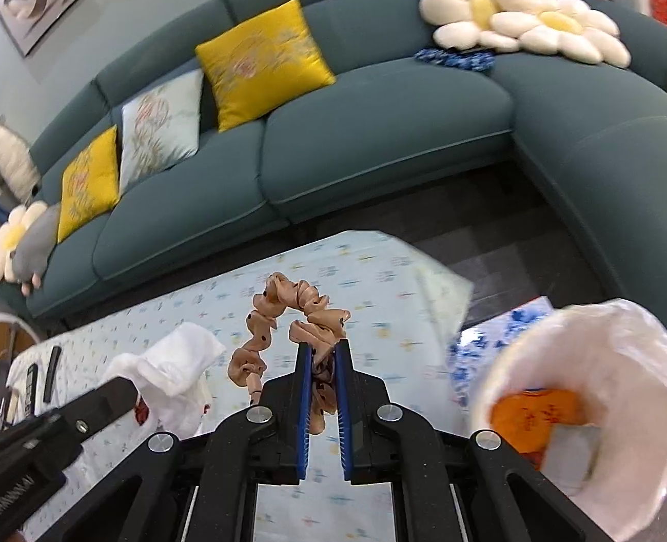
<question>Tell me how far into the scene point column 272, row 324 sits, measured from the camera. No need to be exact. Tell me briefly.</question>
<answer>Maybe 148 mm.</answer>
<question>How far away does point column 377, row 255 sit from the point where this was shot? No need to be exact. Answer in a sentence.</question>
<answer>It's about 412 mm away.</answer>
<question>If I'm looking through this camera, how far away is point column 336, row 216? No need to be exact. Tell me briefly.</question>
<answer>Depth: 1120 mm.</answer>
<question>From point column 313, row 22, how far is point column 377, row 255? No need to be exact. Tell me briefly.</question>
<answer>Estimated: 1037 mm.</answer>
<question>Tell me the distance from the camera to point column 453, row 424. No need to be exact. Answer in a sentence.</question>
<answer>Its depth is about 262 mm.</answer>
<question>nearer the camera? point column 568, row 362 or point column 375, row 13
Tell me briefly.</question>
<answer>Looks like point column 568, row 362.</answer>
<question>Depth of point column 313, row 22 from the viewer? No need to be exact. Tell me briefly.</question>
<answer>Roughly 912 mm from the viewpoint.</answer>
